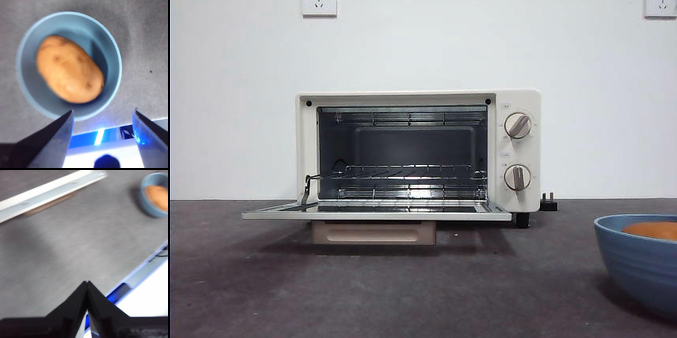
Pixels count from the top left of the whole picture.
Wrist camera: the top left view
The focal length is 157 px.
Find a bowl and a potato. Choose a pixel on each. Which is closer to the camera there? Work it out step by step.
Bowl: pixel (97, 47), depth: about 21.9 cm
Potato: pixel (70, 74), depth: about 17.6 cm
Depths: 17.6 < 21.9
Closer to the camera: potato
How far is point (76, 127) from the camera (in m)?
0.24
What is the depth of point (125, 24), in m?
0.22
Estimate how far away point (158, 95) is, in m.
0.23
